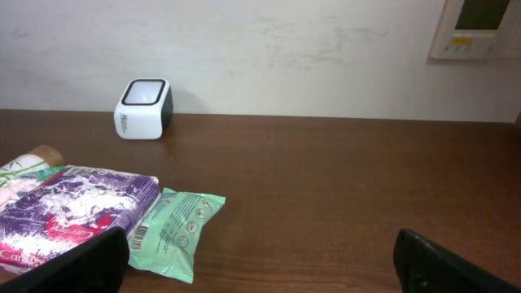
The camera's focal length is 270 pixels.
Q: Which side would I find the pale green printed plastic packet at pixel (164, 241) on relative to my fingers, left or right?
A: Left
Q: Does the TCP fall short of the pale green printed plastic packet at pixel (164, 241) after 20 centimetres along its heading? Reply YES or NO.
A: NO
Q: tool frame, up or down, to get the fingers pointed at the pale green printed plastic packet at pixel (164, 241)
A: Down
